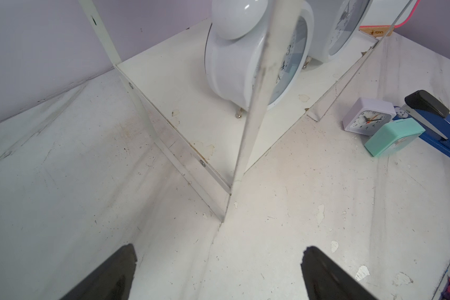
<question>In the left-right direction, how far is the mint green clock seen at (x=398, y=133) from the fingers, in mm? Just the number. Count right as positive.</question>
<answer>301</answer>
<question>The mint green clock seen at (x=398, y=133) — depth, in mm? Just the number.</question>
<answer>301</answer>
